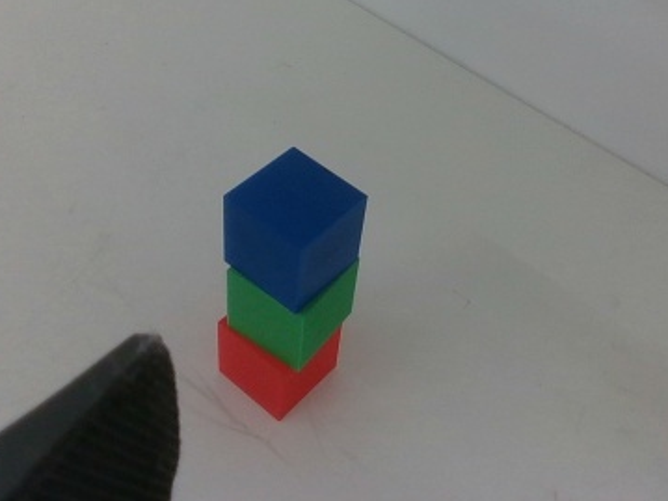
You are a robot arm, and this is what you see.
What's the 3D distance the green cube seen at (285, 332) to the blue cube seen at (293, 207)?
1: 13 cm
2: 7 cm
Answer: 2: 7 cm
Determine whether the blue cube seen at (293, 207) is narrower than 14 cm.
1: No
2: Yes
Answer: 2: Yes
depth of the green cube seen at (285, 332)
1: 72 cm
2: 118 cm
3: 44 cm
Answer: 3: 44 cm
